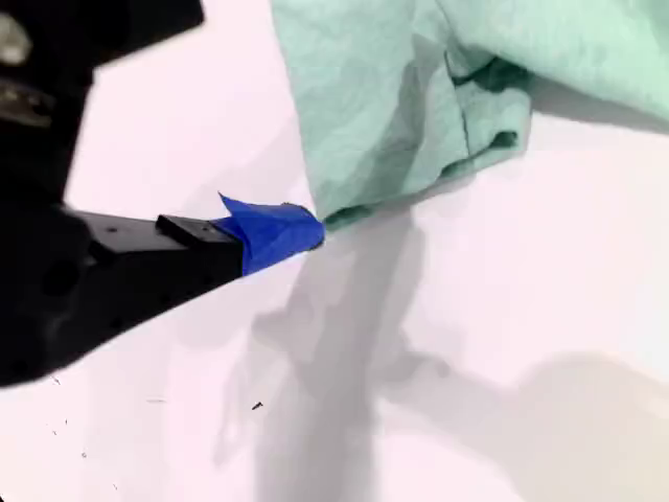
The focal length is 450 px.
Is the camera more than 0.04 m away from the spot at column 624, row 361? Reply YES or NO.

YES.

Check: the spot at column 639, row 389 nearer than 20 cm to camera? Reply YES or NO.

YES.

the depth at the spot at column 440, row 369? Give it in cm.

~11.5 cm.

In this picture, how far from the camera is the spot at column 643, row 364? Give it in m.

~0.091 m.

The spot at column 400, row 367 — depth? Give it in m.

~0.120 m.

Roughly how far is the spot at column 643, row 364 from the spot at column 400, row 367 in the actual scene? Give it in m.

~0.055 m.

